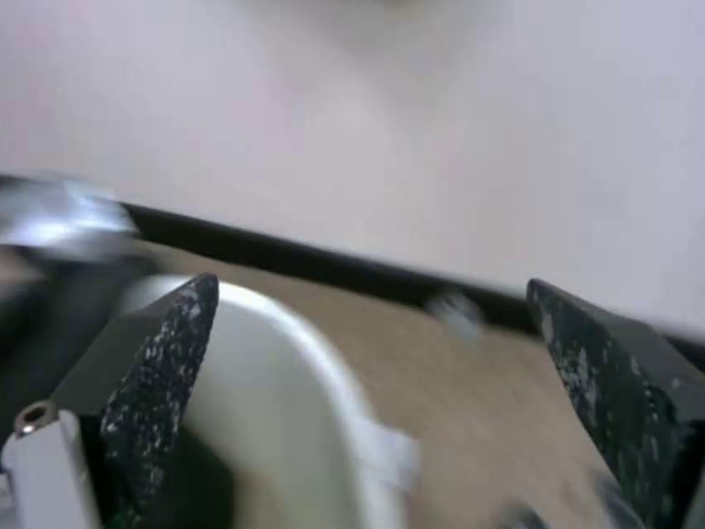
- the spot at 237,99 vs the spot at 372,3, which is further away
- I think the spot at 237,99.
- Range to the spot at 402,471?
- The depth is 469 mm.
- please estimate depth for the spot at 444,513
- It's roughly 444 mm from the lens.
- Guess how far the spot at 441,252 is from the lens.
- It's about 526 mm away.
- Is the spot at 412,345 less than 300 mm away from where the picture was taken?
- no
